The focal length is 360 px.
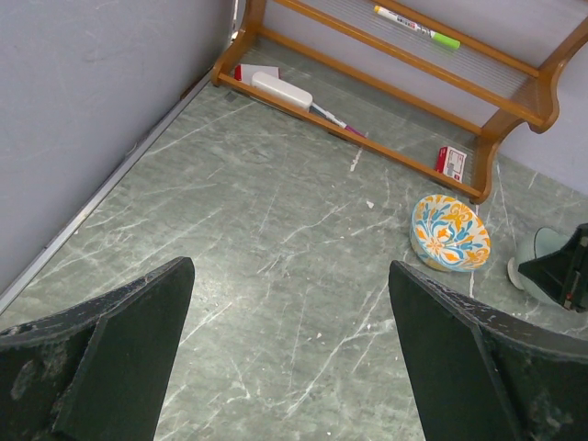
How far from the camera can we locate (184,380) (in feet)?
1.197

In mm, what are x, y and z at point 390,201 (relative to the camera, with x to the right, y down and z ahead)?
(153, -33, 563)

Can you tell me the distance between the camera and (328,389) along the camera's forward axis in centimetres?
39.7

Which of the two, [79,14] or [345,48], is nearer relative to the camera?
[79,14]

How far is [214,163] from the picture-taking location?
1.685 ft

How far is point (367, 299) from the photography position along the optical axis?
1.528 ft

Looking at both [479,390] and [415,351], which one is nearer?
[479,390]

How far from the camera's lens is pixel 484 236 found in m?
0.506

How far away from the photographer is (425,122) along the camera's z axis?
2.238ft

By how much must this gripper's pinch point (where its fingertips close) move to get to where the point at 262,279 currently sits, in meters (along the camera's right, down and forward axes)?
(-0.039, 0.051, 0.293)

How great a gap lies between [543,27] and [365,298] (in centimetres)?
49.2

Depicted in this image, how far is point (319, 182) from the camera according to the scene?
54.6cm

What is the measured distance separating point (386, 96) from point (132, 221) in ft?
1.683

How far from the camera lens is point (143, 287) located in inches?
4.28

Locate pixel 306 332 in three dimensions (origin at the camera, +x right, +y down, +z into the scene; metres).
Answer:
(0.016, 0.128, 0.423)

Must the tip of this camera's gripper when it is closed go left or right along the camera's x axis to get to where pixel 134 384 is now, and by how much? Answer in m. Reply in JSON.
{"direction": "left", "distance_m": 0.045}

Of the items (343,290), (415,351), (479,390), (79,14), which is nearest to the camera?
(479,390)

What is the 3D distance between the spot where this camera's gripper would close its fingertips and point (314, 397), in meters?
0.295

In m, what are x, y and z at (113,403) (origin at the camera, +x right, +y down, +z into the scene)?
(-0.044, 0.044, 0.087)

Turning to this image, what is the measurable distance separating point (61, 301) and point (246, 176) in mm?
272

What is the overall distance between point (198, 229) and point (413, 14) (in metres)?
0.475

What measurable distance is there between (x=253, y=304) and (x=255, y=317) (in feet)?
0.051

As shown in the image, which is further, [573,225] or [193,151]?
[573,225]

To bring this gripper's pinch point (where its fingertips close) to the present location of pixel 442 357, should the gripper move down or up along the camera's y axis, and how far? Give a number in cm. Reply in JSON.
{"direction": "down", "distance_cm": 1.7}

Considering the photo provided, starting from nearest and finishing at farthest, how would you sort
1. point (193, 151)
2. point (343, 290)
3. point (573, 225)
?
point (343, 290), point (193, 151), point (573, 225)

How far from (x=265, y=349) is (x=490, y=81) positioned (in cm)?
55.4

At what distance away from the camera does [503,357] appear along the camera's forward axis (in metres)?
0.068
